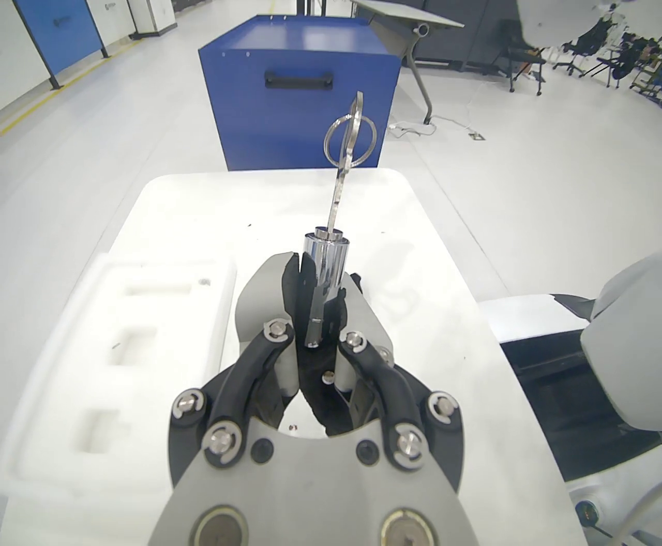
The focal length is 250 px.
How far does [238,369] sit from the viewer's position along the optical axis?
0.251 ft

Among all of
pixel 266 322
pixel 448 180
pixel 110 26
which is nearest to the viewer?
pixel 266 322

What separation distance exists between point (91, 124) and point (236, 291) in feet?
9.54

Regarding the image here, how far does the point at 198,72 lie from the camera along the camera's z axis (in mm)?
2921

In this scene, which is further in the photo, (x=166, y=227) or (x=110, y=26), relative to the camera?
(x=110, y=26)

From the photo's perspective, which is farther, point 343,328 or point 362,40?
point 362,40

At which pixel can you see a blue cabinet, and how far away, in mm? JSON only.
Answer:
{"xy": [300, 93], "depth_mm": 515}

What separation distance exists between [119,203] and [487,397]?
1.88 metres

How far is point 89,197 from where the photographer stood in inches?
57.33

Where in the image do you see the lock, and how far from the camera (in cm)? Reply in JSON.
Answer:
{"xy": [328, 259], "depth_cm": 11.0}

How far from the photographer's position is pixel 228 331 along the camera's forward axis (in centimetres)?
34.1

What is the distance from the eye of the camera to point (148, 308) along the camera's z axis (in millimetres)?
325

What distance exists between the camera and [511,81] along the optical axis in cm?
322.1

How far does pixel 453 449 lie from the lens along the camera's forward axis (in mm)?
59

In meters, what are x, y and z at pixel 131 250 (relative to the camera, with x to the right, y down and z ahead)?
(-0.325, -0.049, 0.424)

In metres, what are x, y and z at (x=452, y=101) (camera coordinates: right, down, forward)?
(1.522, -1.985, 2.668)

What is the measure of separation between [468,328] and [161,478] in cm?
40.4

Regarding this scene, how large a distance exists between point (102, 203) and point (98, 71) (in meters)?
3.43

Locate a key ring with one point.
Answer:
[326, 142]

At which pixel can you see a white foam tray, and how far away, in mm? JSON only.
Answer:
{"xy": [68, 330], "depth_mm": 293}

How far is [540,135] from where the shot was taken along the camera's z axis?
2.29 metres
